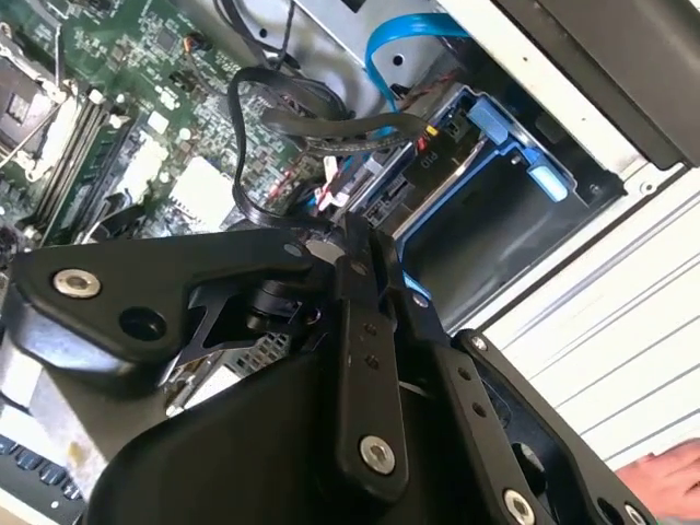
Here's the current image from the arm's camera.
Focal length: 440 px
(1) Judging by depth only, is the point at (36,61) nearer to the viewer than the point at (551,374)? (Y/N)
Solution: Y
(2) What depth does the camera see the point at (336,91) at?
Solution: 30.1 cm
(3) How much larger is the depth of the point at (648,121) than that of the point at (94,417)?
Solution: 7.4 cm
(4) What's the camera's distance to the point at (420,493)?
Solution: 7.0 cm
